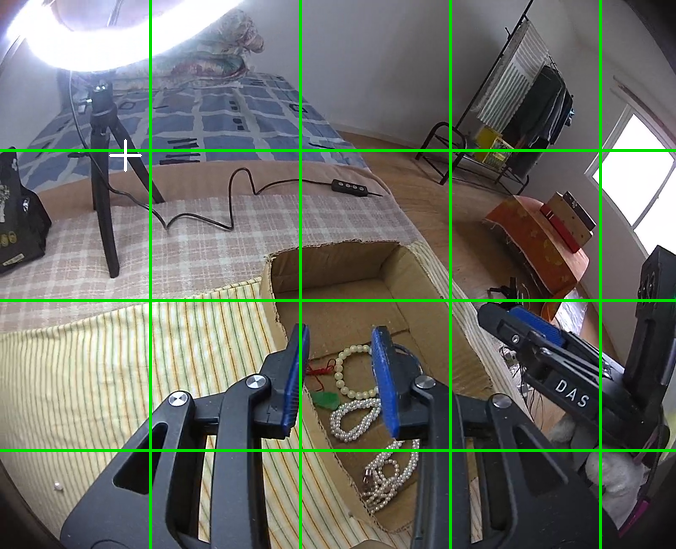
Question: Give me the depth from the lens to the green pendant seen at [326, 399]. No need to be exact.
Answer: 211mm.

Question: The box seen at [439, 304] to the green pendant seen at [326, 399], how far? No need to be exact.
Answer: 154mm.

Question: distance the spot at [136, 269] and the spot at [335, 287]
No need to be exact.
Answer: 231mm.

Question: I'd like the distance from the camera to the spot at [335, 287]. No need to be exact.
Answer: 297mm.

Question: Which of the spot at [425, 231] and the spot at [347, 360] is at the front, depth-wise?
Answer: The spot at [347, 360].

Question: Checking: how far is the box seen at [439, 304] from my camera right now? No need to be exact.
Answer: 266mm.

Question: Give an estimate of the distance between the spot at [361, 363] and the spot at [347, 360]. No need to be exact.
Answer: 15mm.

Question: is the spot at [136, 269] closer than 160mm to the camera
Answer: No.

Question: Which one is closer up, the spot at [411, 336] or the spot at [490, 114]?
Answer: The spot at [411, 336].

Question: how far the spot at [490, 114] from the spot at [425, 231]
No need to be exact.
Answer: 1147mm.

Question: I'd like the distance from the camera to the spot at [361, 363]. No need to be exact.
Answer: 250mm.

